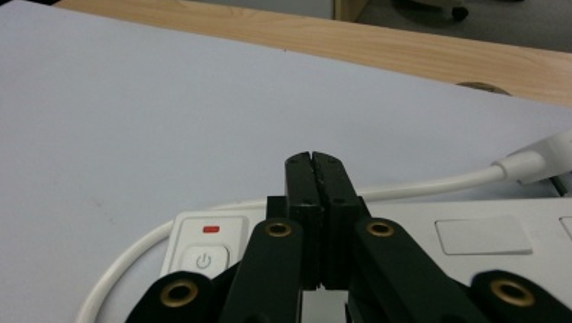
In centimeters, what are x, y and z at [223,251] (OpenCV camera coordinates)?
(-2.4, 3.4, 12.0)

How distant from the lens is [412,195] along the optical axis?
0.450 feet

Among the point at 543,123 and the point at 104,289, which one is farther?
the point at 543,123

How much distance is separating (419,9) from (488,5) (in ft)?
1.007

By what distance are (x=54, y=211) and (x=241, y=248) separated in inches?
4.98

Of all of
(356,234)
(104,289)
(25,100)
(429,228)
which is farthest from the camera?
(25,100)

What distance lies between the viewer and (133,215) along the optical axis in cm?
16.7

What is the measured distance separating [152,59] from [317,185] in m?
0.243

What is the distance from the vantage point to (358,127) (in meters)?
0.191

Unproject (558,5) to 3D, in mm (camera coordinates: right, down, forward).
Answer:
(1206, -695, 1385)

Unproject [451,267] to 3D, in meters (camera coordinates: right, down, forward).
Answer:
(0.057, 0.036, 0.108)

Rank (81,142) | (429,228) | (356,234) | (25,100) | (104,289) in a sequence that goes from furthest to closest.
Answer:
(25,100), (81,142), (104,289), (429,228), (356,234)

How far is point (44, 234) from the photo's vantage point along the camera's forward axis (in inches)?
6.53

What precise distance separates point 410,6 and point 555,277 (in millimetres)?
1714

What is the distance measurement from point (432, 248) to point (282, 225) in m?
0.070

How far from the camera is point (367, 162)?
0.569 feet

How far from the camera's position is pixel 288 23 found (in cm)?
32.6

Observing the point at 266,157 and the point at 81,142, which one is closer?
the point at 266,157

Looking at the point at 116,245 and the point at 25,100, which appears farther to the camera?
the point at 25,100

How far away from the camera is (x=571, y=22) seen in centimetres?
128.9

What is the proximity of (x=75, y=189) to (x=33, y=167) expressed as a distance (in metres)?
0.043

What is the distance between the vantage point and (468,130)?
0.180m

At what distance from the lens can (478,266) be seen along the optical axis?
0.352ft
